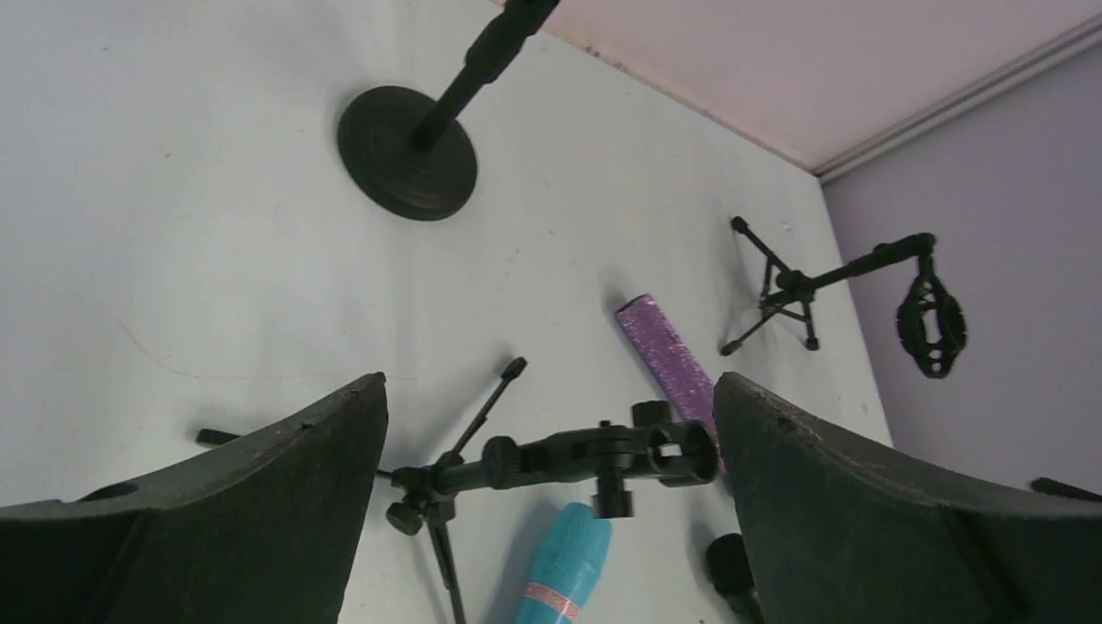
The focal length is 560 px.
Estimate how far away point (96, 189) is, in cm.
30.0
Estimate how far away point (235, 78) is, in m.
0.37
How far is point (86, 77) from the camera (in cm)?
31.4
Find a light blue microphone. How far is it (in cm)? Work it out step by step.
Position in the image: (564, 577)
Opposite edges: (535, 558), (596, 581)
Size in pixels = √((596 − 535)² + (581 − 558)²) = 65 px
Real size ≈ 4.2 cm
Depth = focal length × real size / size in pixels = 560 × 4.2 / 65 = 36.2 cm
